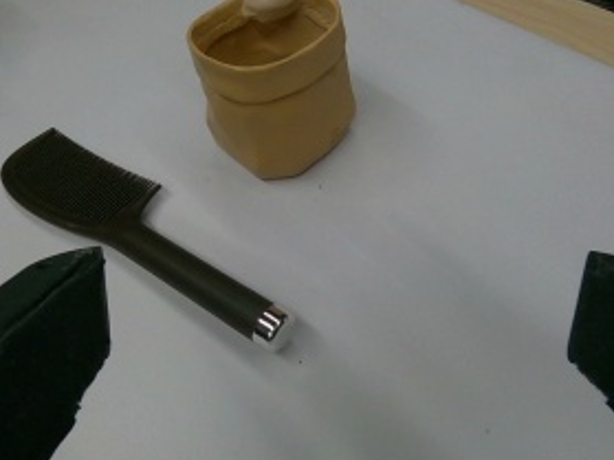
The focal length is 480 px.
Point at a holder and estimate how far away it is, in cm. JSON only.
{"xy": [273, 78], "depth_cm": 21.6}
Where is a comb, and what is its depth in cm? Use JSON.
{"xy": [122, 221], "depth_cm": 25.1}
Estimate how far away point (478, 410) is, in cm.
19.3
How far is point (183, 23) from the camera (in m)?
0.37
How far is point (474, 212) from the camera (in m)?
0.25
